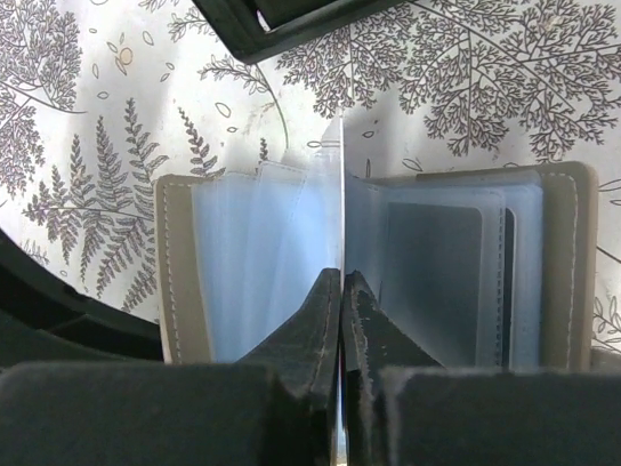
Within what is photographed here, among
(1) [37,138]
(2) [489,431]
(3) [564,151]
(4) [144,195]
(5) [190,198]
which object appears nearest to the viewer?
(2) [489,431]

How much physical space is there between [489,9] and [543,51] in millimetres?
22

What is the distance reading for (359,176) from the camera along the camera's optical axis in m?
0.176

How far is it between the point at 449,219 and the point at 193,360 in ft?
0.338

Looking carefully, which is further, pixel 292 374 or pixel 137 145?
pixel 137 145

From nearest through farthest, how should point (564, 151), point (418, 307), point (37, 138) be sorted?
point (564, 151), point (418, 307), point (37, 138)

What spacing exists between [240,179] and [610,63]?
0.406 feet

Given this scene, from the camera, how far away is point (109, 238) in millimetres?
233

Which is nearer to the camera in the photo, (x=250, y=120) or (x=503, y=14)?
(x=503, y=14)

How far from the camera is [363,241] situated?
16.5cm

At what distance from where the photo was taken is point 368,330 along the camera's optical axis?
0.095m

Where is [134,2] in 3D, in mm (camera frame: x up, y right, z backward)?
(100, -77, -218)

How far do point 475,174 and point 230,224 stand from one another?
8.6 centimetres

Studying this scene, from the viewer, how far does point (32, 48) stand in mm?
249

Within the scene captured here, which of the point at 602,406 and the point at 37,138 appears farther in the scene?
the point at 37,138

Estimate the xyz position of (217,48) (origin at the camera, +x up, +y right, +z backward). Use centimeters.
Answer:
(7.4, -3.7, -20.0)

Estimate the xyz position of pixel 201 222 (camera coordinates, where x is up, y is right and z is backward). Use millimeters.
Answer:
(4, -40, -185)

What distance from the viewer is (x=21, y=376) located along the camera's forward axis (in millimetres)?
35

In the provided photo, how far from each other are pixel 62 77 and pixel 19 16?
0.144 feet

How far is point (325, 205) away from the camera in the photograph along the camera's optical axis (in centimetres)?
16.2

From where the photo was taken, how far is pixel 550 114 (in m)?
0.146

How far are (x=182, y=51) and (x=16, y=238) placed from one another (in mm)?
135

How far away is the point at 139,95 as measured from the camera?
0.720ft
